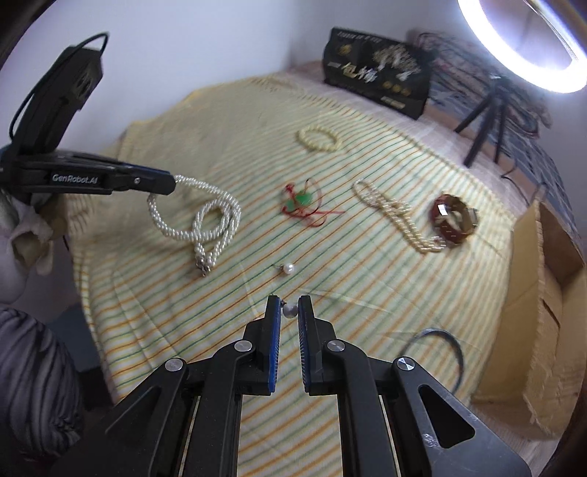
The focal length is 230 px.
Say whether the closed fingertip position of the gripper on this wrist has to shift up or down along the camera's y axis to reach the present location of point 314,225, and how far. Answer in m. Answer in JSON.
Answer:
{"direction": "up", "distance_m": 0.053}

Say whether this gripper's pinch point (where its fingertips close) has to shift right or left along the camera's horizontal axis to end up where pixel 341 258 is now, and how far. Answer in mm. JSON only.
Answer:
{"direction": "right", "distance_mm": 42}

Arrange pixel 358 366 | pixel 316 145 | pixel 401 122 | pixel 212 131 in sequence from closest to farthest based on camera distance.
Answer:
pixel 358 366 → pixel 316 145 → pixel 212 131 → pixel 401 122

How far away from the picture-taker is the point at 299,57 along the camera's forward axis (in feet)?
1.515

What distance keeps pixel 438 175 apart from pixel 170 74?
0.501m

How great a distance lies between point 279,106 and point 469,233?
0.333 m

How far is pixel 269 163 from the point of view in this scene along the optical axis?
24.7 centimetres

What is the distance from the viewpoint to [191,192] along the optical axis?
0.227 meters

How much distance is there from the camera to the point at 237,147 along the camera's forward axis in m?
0.265

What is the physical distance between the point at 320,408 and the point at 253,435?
5.0 centimetres

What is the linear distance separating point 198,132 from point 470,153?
1.473 feet

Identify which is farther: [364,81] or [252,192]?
[364,81]

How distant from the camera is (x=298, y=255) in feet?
0.608

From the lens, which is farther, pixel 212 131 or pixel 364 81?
pixel 364 81

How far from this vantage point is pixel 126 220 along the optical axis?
8.18 inches

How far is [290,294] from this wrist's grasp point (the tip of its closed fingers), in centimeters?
3.9

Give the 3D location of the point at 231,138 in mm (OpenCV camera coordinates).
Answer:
(-78, -145, 277)

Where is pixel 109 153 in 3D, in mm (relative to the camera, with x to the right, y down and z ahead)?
(-320, -162, 285)

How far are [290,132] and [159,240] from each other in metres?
0.214

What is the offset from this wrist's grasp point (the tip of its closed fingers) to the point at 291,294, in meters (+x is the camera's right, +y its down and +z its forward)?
(0.001, 0.001, 0.039)

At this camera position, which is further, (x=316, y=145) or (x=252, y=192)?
(x=316, y=145)

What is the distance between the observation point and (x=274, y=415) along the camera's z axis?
0.119m

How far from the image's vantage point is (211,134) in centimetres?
28.5

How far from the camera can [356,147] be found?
0.266m

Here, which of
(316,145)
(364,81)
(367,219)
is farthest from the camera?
(364,81)

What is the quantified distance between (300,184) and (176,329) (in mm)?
180

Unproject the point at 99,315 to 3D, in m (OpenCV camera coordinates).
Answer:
(-0.174, 0.065, 0.146)
